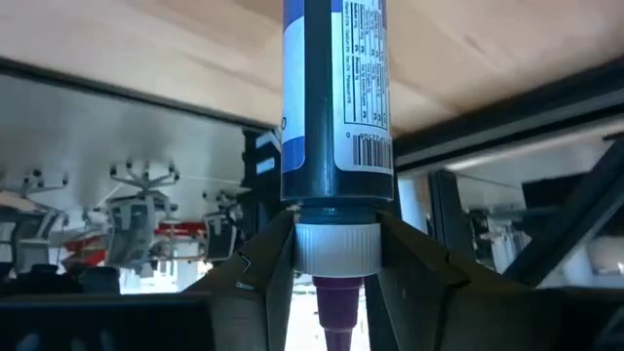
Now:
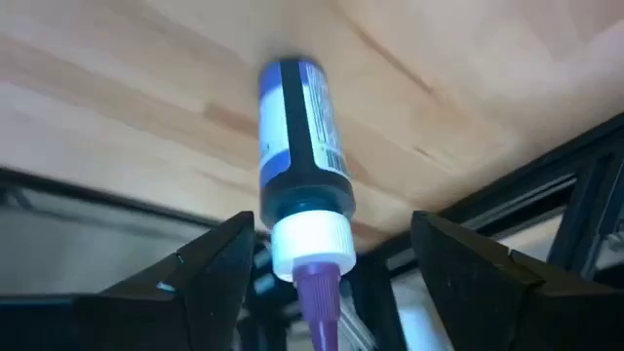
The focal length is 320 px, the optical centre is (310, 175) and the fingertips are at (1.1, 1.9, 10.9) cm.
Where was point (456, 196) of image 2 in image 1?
[494, 97]
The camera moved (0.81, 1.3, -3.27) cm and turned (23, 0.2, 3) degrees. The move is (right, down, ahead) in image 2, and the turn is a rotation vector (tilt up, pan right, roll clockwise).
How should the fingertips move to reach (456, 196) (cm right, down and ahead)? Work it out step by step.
Same point in image 1: (494, 97)
Lens distortion: small
With the camera's turn undone = (494, 97) rotated by (-23, -0.2, -3) degrees = (488, 218)
Parallax in x = 488 - 456 = 32 px
Pixels from centre = 488 - 310 = 178 px
Depth = (focal length × move right - pixels from centre × move ahead) / parallax = (320 × 0.81 - 178 × (-3.27)) / 32 = (259.2 - (-582.06)) / 32 = 841.26 / 32 = 26.3 cm
Right of the camera = (x - centre x) × depth / focal length = (456 - 310) × 26.3 / 320 = 12.0 cm
Down from the camera = (y - centre y) × depth / focal length = (196 - 175) × 26.3 / 320 = 1.7 cm
From the fingertips = (right, down, depth) - fingertips = (12.0, 1.7, 26.3) - (1.1, 1.9, 10.9) = (10.9, -0.2, 15.4) cm
Between the fingers? no
